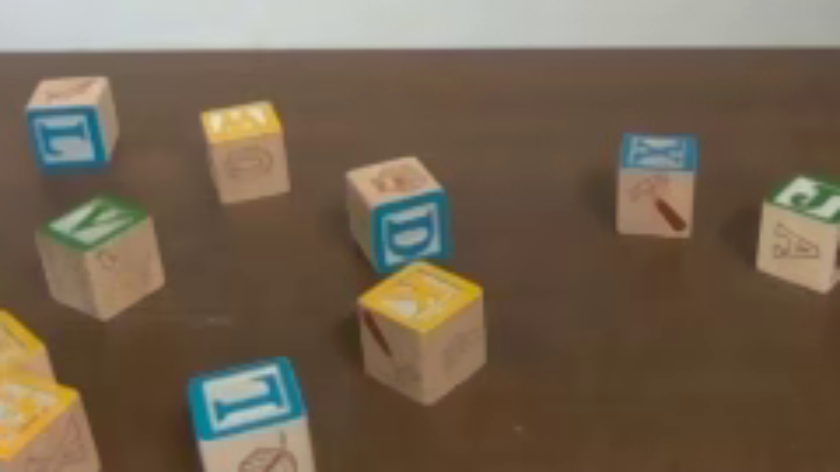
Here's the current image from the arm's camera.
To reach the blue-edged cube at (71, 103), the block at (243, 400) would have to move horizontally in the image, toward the left.
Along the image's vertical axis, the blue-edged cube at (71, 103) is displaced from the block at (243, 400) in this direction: up.
